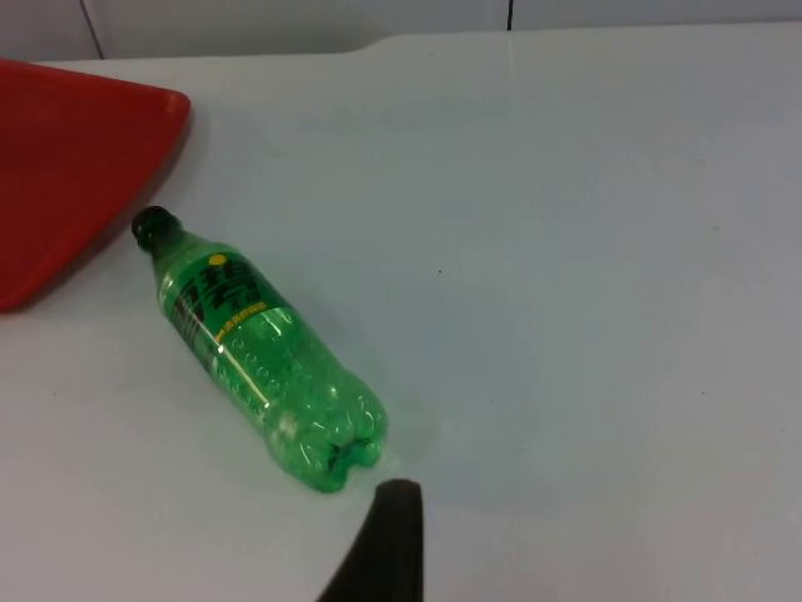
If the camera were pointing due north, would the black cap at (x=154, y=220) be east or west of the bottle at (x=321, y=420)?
west
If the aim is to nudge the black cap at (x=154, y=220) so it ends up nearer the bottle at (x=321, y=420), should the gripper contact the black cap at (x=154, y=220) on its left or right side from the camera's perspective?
left
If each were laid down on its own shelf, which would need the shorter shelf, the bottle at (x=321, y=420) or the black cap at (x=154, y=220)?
the black cap
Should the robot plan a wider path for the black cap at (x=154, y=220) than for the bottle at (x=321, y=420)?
no
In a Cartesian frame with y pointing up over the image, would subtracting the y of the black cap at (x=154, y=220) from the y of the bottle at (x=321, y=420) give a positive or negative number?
negative
